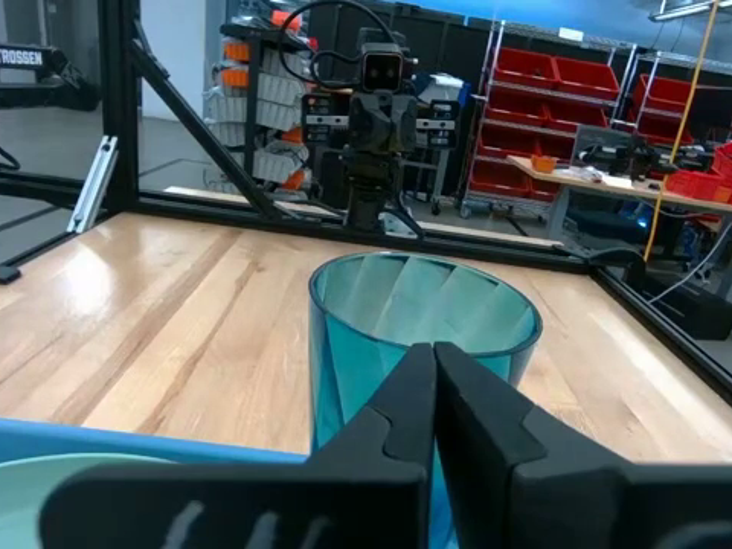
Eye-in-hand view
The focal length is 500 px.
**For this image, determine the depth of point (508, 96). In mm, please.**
3685

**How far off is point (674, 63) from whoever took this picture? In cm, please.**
366.2

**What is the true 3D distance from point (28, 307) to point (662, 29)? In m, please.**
4.927

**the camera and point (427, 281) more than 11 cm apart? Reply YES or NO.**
YES

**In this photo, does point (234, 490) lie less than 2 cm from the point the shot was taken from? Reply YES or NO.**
NO

